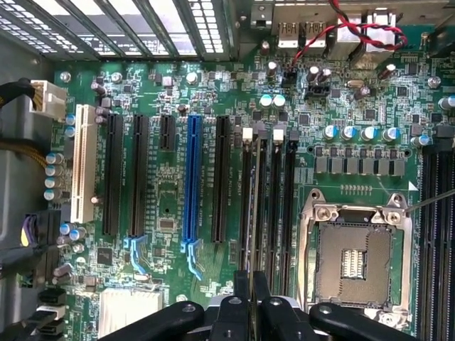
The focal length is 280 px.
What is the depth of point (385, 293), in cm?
19.4
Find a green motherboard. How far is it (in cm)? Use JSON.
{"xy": [163, 206], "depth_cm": 21.1}
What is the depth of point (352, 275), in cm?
19.7
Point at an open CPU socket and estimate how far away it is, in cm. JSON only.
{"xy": [353, 259], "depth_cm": 19.7}
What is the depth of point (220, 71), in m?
0.209
